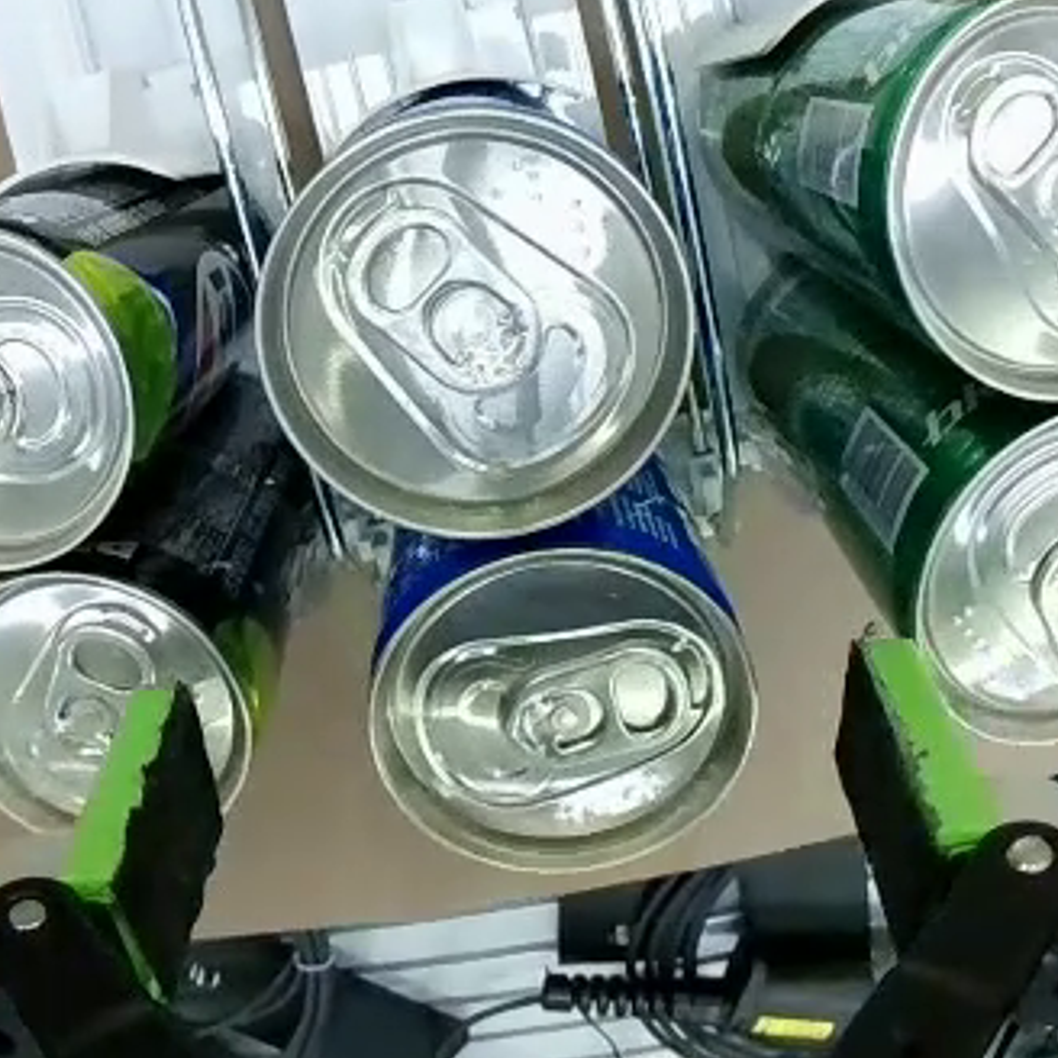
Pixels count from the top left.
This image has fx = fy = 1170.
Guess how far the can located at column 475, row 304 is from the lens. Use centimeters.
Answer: 13.3 centimeters
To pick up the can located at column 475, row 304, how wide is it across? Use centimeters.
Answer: 5.0 centimeters
